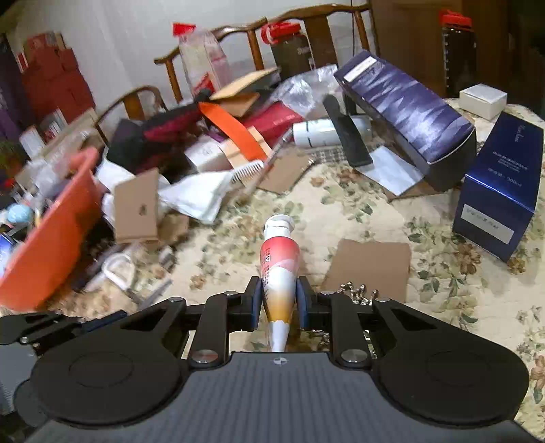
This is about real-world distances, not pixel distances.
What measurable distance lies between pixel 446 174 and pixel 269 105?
0.880 feet

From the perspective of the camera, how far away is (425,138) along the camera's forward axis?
7.07 inches

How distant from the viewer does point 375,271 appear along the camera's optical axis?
6.99 inches

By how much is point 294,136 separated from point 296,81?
0.11 m

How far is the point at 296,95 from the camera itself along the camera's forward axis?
33.7 cm

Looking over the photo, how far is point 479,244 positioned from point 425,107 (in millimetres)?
125

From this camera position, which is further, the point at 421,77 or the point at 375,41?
the point at 375,41

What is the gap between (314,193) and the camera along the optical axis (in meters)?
0.26

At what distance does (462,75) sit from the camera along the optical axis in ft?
1.04

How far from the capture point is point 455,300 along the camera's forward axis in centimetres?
14.3

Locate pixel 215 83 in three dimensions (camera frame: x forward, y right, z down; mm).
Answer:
(412, -120, -253)

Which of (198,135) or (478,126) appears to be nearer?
(478,126)

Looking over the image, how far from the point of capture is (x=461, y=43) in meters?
0.28

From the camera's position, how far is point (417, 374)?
0.145 ft

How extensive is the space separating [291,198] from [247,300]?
175mm

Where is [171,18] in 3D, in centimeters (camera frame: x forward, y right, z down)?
(92.8, -57.4, -106.0)

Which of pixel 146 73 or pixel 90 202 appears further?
pixel 146 73

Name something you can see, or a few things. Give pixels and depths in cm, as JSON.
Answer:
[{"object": "quilted floral cloth", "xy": [358, 218], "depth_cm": 22.1}, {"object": "toothpaste-like tube", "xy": [279, 269], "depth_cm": 14.0}]
